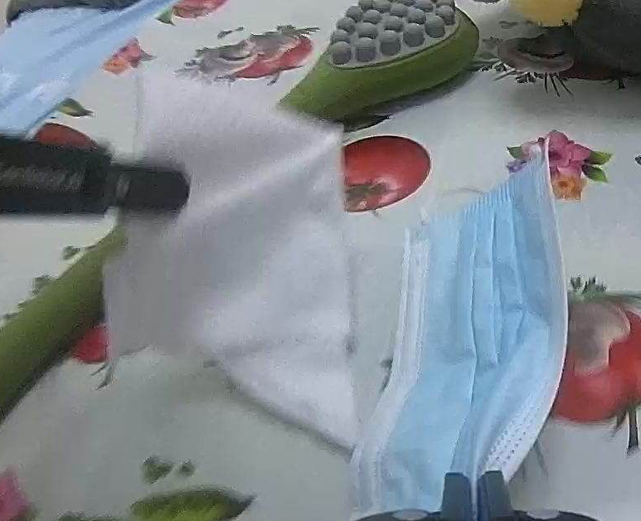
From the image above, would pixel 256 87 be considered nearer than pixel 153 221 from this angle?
No

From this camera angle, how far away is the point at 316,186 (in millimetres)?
270

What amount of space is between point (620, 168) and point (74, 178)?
0.955ft

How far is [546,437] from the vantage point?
22.6cm

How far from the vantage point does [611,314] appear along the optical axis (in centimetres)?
25.8

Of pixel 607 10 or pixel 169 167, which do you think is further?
pixel 607 10

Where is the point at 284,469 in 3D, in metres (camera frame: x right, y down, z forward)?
(-0.018, 0.086, 0.249)

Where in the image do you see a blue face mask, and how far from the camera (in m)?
[489,323], 0.172 m

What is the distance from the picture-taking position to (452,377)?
6.59 inches

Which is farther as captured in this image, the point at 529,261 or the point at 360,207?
the point at 360,207

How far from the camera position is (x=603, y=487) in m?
0.20

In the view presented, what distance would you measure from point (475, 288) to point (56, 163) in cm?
12.3

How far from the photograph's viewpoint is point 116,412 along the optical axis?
293mm

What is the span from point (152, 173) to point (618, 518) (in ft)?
0.68

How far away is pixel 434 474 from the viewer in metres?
0.15

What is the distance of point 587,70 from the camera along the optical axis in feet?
1.29

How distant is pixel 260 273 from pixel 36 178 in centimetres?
13.8

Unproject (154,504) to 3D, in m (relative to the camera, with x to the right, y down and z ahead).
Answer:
(-0.078, 0.104, 0.253)
